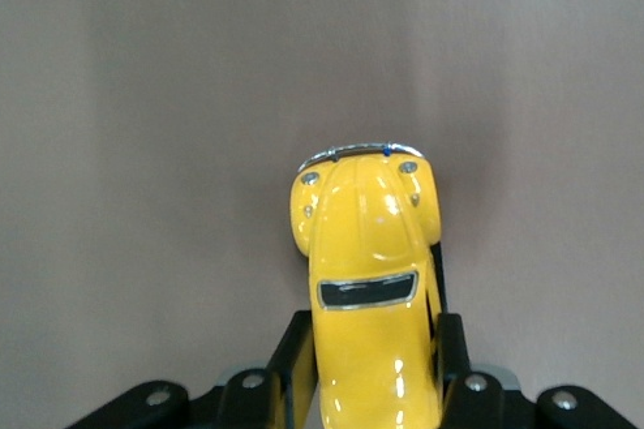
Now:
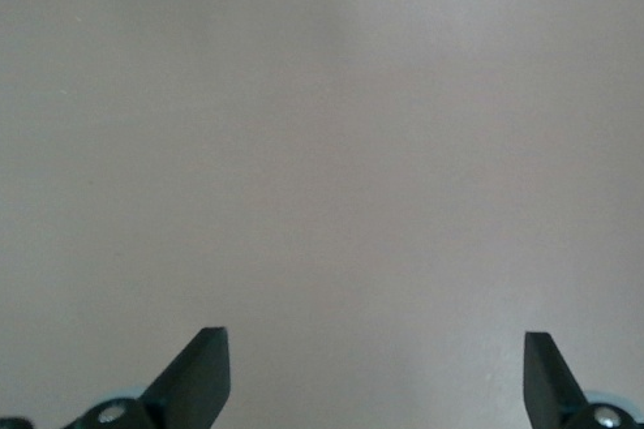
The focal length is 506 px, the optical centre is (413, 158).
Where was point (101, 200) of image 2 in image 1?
out of view
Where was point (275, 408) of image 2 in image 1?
out of view
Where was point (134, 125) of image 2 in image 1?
out of view
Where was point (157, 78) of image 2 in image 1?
[42, 101]
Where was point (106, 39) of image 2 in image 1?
out of view
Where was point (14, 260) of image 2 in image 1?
out of view
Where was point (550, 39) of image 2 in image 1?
out of view
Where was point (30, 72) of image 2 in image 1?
out of view
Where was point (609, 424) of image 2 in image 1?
on the gripper
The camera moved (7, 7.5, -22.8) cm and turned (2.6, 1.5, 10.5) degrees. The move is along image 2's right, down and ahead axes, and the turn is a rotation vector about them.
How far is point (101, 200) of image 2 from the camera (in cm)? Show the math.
In image 1: out of view, so can't triangulate
Estimated depth ≈ 40.1 cm
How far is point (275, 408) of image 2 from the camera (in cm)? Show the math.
In image 1: out of view, so can't triangulate
Estimated depth ≈ 41.5 cm
